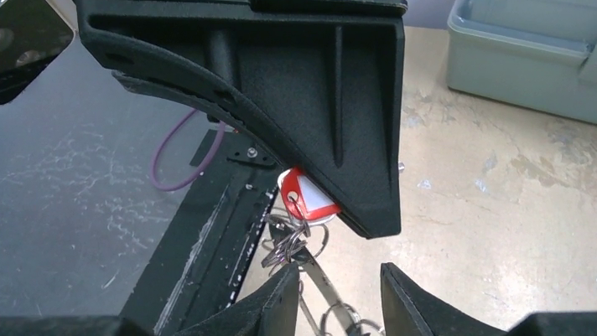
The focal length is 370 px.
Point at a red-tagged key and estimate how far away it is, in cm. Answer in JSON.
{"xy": [309, 204], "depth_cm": 13.8}
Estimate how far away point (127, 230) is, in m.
0.44
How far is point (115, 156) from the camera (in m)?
0.50
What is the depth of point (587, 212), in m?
0.43
